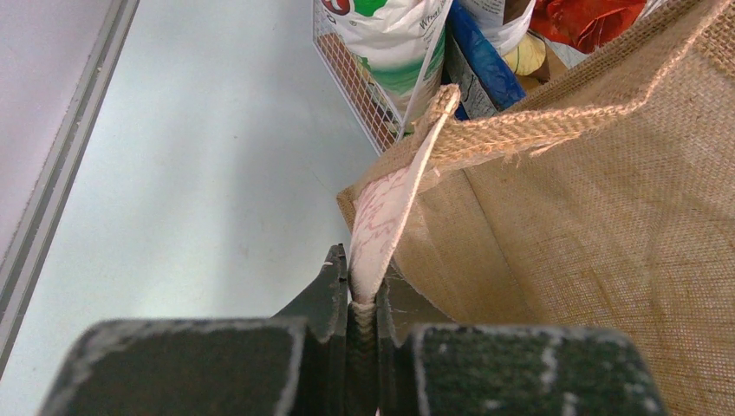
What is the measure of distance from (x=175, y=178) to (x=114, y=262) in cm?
9.4

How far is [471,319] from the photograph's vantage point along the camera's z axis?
0.34 metres

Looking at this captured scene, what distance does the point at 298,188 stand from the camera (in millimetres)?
387

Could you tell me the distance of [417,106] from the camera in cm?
35.6

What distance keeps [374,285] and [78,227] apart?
0.36 metres

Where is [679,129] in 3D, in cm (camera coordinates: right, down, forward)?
(16.2, -4.1, 19.3)

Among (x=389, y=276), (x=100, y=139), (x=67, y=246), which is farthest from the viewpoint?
(x=100, y=139)

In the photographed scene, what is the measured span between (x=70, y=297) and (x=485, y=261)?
1.224 feet

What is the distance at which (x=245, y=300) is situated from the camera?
33.8cm

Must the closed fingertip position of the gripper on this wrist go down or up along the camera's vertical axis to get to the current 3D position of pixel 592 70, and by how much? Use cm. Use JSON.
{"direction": "up", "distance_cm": 7.8}

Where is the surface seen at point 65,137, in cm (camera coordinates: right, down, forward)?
(-33.6, -7.8, 40.7)

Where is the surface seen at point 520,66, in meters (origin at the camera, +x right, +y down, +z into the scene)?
(0.179, -0.170, 0.443)

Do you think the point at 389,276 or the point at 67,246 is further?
the point at 67,246

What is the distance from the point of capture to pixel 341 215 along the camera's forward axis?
38.1cm

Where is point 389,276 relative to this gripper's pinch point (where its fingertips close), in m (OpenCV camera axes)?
(0.007, 0.001, -0.040)

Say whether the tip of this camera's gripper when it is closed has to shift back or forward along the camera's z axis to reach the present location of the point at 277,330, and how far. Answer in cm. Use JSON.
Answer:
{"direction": "back", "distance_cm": 11.5}

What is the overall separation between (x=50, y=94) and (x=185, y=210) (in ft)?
0.70

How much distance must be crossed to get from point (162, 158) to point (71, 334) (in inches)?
6.95

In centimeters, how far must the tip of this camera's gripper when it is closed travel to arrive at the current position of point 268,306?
22.1

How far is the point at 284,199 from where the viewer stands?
14.96 inches

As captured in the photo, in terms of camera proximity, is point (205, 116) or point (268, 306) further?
point (205, 116)

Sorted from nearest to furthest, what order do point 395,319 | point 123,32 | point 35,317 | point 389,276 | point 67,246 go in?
1. point 395,319
2. point 389,276
3. point 35,317
4. point 67,246
5. point 123,32

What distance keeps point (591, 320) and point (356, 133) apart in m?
0.29

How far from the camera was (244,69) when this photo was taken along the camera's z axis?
1.430ft

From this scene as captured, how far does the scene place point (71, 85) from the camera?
1.414ft

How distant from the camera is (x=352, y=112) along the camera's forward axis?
43.2 centimetres
